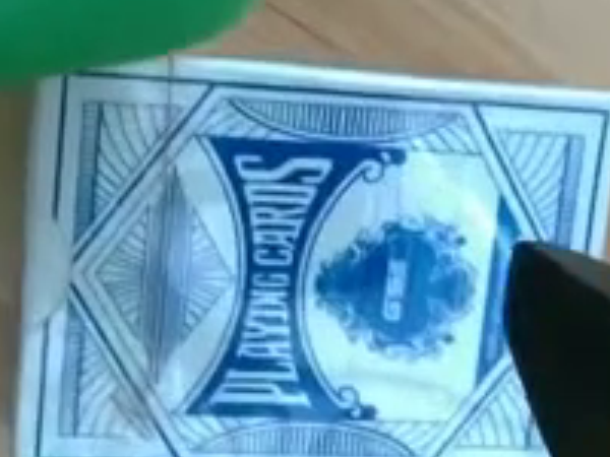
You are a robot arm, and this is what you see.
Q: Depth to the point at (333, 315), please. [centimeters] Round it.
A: 16cm
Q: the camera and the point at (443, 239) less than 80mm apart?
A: no
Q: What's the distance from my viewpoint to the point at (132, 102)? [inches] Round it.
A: 6in
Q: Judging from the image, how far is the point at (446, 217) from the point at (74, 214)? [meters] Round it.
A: 0.06m
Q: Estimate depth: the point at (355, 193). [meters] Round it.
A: 0.16m
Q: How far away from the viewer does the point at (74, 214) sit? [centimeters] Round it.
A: 15cm
